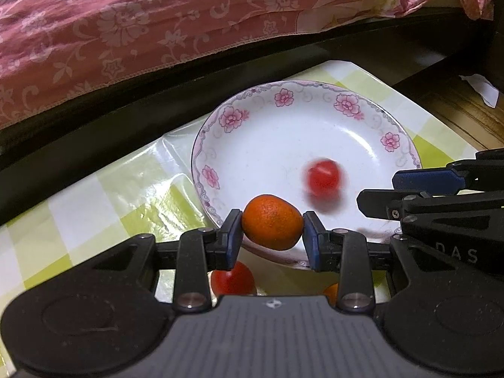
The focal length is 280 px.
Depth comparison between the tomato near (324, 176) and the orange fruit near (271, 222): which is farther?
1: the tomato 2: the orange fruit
1: the tomato
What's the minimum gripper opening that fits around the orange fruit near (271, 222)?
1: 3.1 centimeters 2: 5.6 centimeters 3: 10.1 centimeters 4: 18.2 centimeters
1: 3.1 centimeters
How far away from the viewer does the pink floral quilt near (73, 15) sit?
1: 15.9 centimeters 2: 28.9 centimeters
1: 15.9 centimeters
